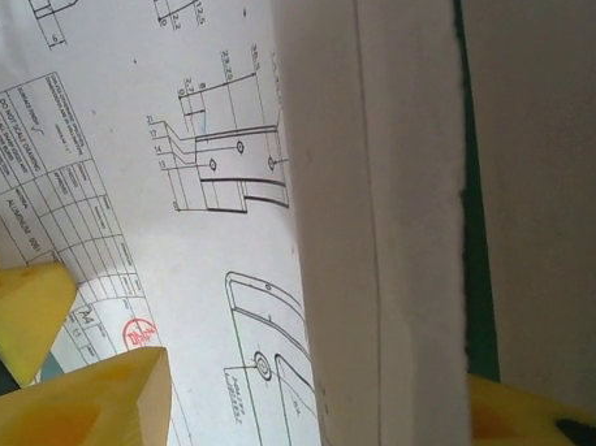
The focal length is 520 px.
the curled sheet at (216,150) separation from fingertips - 6.2 centimeters
